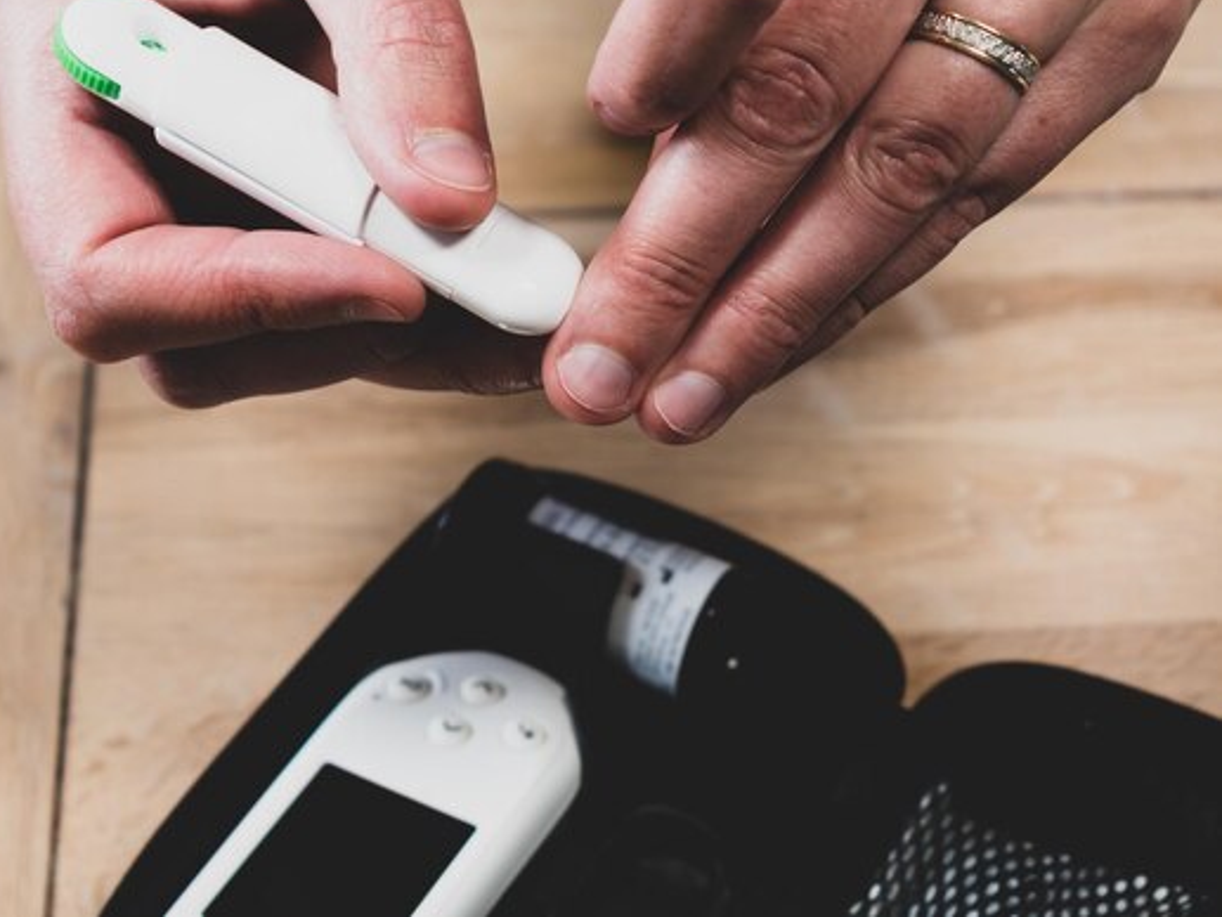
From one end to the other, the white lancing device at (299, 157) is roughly 4 inches.
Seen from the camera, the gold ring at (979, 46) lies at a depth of 15 inches.
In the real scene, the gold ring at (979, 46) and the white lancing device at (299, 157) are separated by 4 inches, point to point.
